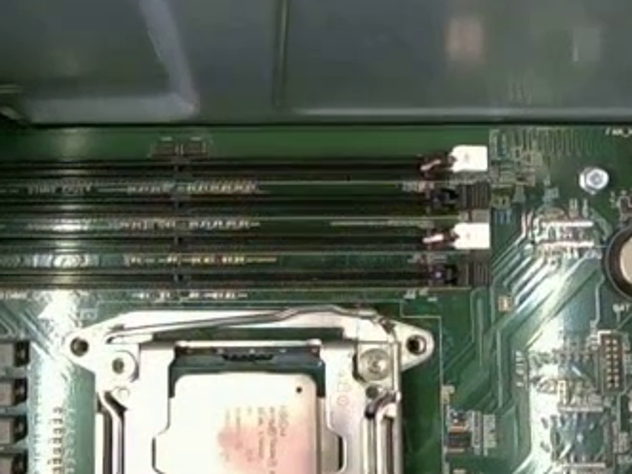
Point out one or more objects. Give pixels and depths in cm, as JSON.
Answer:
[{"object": "green board", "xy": [568, 383], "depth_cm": 21.6}, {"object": "chip", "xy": [246, 448], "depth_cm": 20.1}]

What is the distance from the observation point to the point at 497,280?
21.8cm

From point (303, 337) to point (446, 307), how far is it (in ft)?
0.136

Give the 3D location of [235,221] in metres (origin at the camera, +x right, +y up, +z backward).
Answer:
(-0.023, 0.004, -0.213)

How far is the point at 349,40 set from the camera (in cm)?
15.7

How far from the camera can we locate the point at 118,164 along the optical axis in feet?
0.693

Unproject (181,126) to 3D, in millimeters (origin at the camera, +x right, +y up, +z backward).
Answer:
(-39, 32, -216)

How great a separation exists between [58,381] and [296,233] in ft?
0.259

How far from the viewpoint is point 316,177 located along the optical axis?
0.215 metres

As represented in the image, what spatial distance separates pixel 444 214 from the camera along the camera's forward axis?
0.693 ft

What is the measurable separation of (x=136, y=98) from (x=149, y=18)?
61 mm

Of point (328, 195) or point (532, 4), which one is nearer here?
point (532, 4)

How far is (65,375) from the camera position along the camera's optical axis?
0.207 metres

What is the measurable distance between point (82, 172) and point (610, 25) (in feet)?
0.460

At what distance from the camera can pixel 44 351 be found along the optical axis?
0.208 m

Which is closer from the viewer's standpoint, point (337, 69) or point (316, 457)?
point (337, 69)

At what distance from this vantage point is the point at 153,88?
7.52 inches
